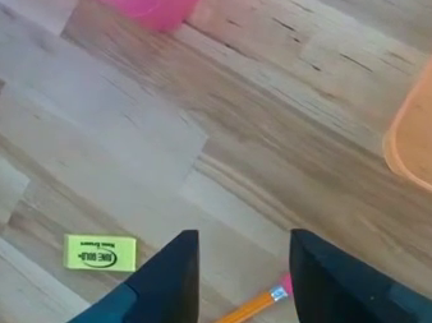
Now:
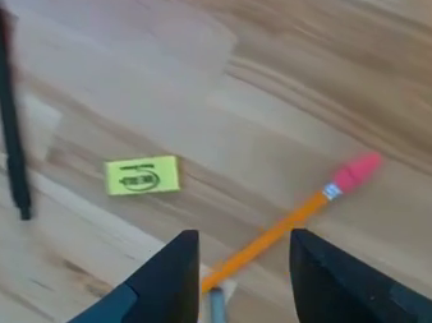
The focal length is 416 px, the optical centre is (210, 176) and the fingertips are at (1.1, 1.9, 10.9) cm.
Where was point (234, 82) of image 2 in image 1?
[200, 177]
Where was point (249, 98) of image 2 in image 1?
[212, 194]
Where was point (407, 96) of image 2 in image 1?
[352, 213]
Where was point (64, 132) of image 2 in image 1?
[31, 199]
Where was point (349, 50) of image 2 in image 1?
[306, 164]
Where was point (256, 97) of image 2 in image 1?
[218, 194]
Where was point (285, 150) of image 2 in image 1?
[239, 247]
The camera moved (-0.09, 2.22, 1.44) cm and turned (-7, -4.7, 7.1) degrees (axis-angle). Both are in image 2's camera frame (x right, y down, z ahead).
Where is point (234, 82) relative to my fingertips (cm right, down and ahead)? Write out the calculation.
Same point in image 1: (200, 177)
Lens distortion: small
With the camera's turn undone = (200, 177) rotated by (7, 4.7, -7.1) degrees = (231, 125)
Disparity in y = 125 − 82 = 43 px
Pixels from centre = 125 − 176 = -51 px
Depth = (focal length × move down − pixels from centre × move ahead) / disparity = (416 × 2.22 − (-51) × 1.44) / 43 = (923.52 − (-73.44)) / 43 = 996.96 / 43 = 23.2 cm
Right of the camera = (x − centre x) × depth / focal length = (234 − 210) × 23.2 / 416 = 1.3 cm
Down from the camera = (y − centre y) × depth / focal length = (82 − 176) × 23.2 / 416 = -5.2 cm
From the fingertips = (right, down, depth) − fingertips = (1.3, -5.2, 23.2) − (1.1, 1.9, 10.9) = (0.2, -7.1, 12.3) cm
Between the fingers? no
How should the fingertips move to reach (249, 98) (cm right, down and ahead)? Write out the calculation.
Same point in image 1: (212, 194)
Lens distortion: small
With the camera's turn undone = (212, 194) rotated by (7, 4.7, -7.1) degrees = (245, 141)
Disparity in y = 141 − 98 = 43 px
Pixels from centre = 141 − 176 = -35 px
Depth = (focal length × move down − pixels from centre × move ahead) / disparity = (416 × 2.22 − (-35) × 1.44) / 43 = (923.52 − (-50.4)) / 43 = 973.92 / 43 = 22.6 cm
Right of the camera = (x − centre x) × depth / focal length = (249 − 210) × 22.6 / 416 = 2.1 cm
Down from the camera = (y − centre y) × depth / focal length = (98 − 176) × 22.6 / 416 = -4.2 cm
From the fingertips = (right, down, depth) − fingertips = (2.1, -4.2, 22.6) − (1.1, 1.9, 10.9) = (1.0, -6.1, 11.7) cm
Between the fingers? no
